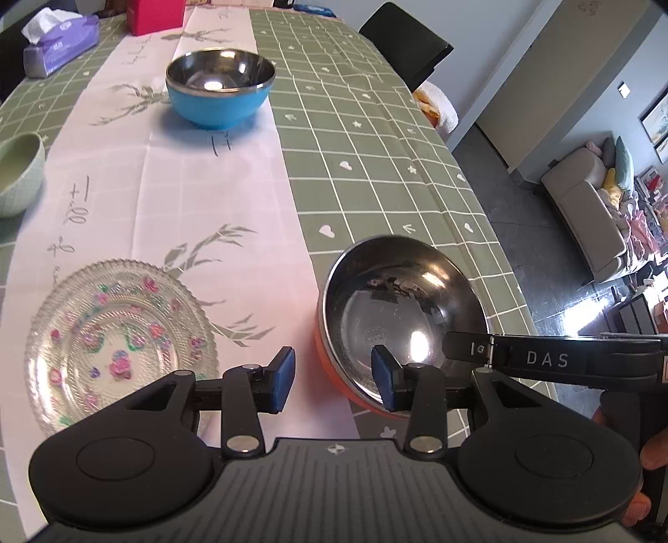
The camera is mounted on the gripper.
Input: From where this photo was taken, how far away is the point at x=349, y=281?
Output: 20.2 cm
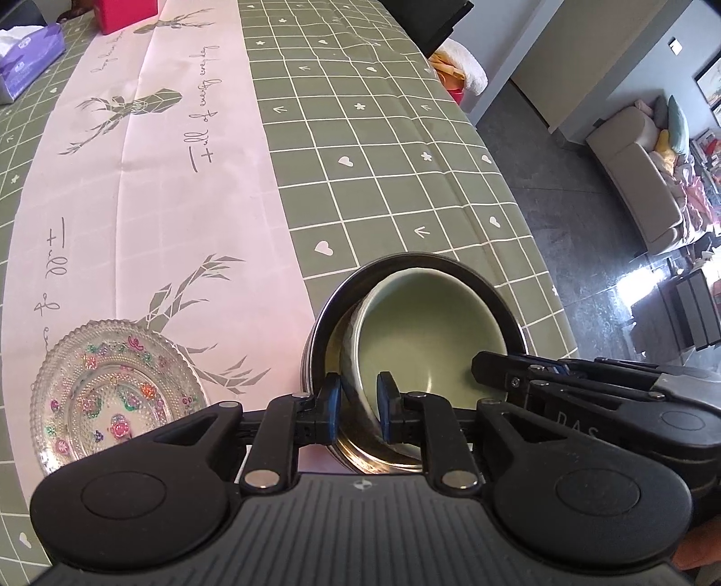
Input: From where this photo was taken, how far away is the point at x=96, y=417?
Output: 17.0 cm
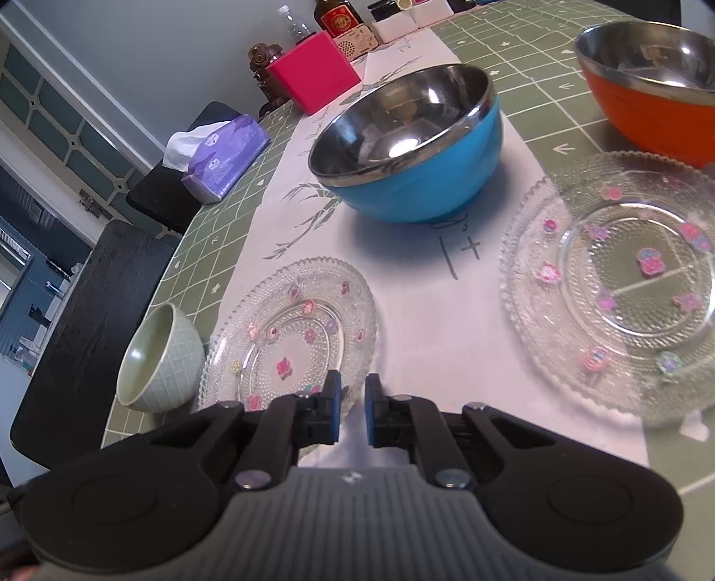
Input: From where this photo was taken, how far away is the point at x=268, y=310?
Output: 21.7 cm
